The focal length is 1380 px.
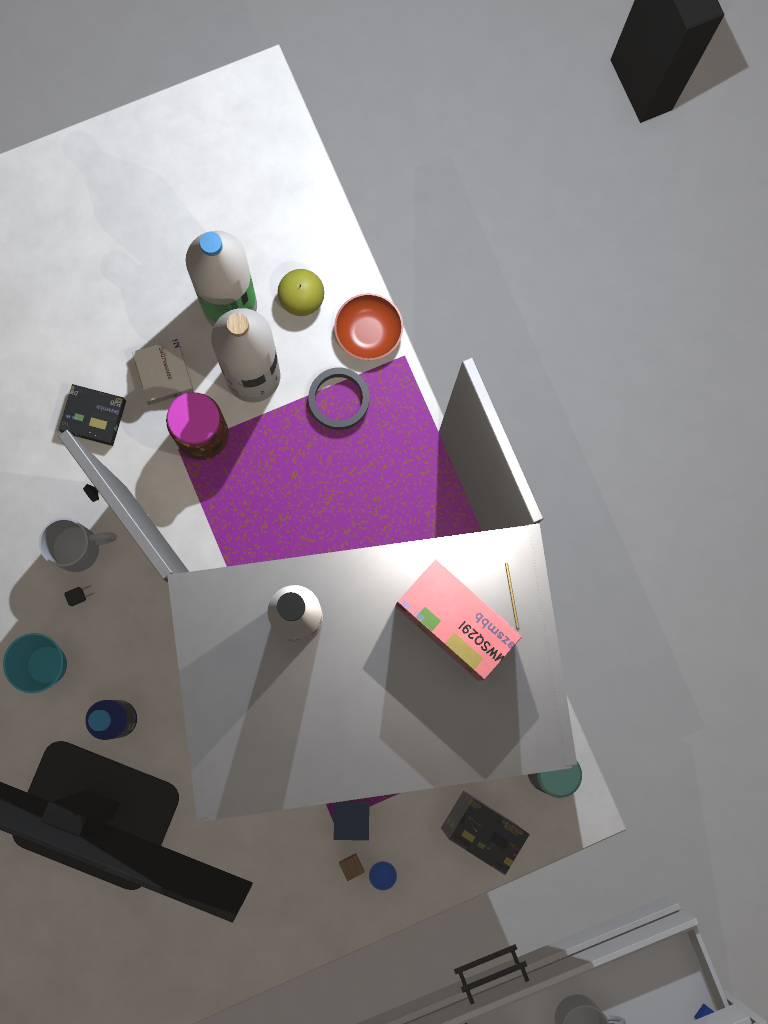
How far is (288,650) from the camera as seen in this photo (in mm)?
1693

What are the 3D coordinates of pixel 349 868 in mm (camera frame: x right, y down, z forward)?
(-52, 538, 2090)

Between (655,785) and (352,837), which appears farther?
(655,785)

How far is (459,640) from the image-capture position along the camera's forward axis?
5.308 feet

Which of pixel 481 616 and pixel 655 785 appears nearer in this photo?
pixel 481 616

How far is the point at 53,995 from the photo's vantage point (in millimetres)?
2082

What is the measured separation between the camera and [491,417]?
1739 mm

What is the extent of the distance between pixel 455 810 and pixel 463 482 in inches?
19.80

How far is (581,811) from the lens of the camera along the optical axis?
2.138m

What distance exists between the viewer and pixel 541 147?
324.6cm

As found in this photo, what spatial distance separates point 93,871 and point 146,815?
114 millimetres

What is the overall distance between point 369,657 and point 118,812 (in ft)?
2.079

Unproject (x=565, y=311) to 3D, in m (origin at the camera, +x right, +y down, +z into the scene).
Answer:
(0.419, -0.463, 3.195)

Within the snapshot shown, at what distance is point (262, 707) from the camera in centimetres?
168.3

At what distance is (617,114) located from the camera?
10.702 feet

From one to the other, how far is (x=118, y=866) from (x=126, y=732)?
1.195ft

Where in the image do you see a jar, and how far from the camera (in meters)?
(197, 425), 2.067 meters
